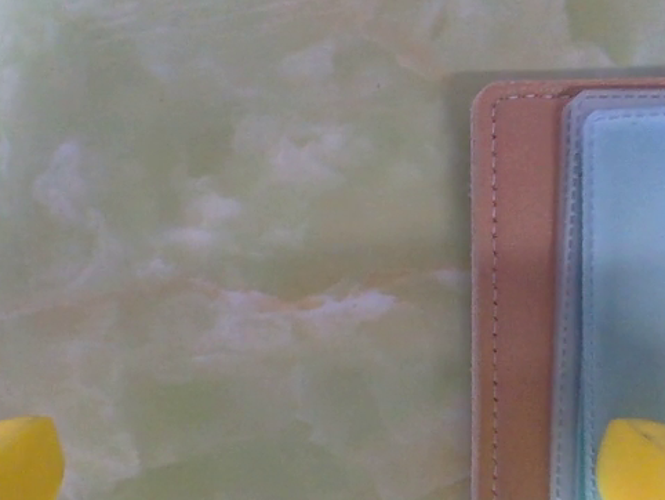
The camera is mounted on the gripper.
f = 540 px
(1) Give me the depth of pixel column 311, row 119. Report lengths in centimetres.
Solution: 10.6 cm
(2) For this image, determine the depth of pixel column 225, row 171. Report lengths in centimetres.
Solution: 10.7 cm
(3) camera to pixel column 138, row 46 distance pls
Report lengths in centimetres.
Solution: 10.8 cm
